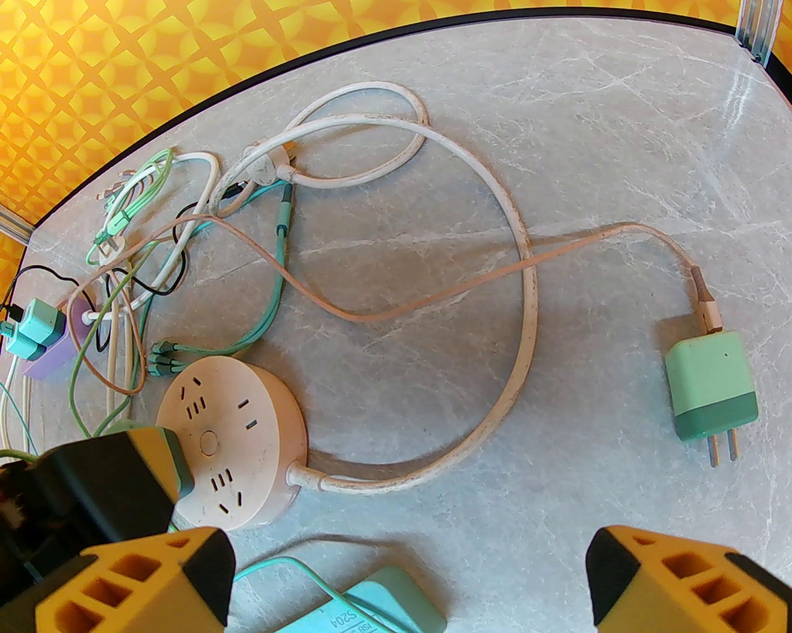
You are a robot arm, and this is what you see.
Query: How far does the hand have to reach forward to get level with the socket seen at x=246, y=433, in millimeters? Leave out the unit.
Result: 98
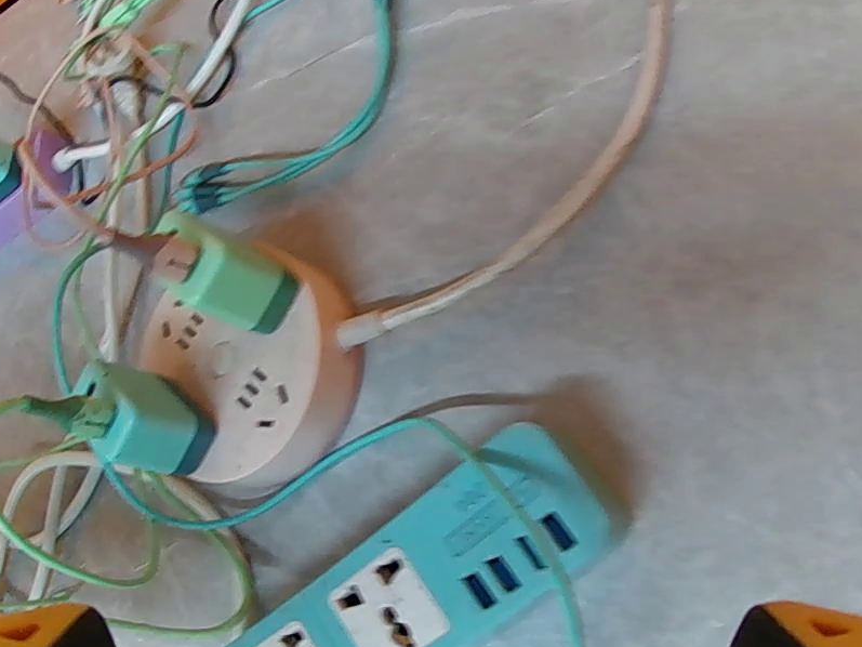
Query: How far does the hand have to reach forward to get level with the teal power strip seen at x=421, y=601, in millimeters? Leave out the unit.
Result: 86
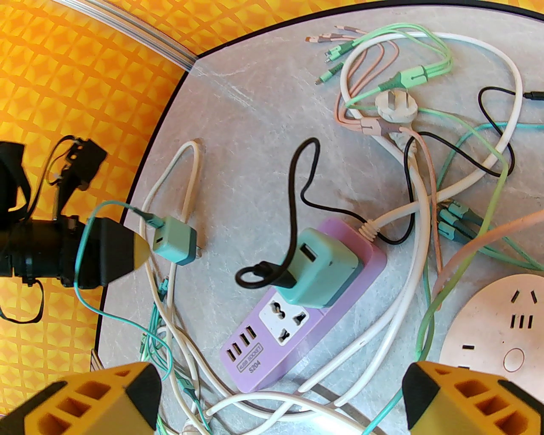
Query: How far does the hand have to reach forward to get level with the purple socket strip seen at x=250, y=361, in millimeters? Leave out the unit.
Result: 83
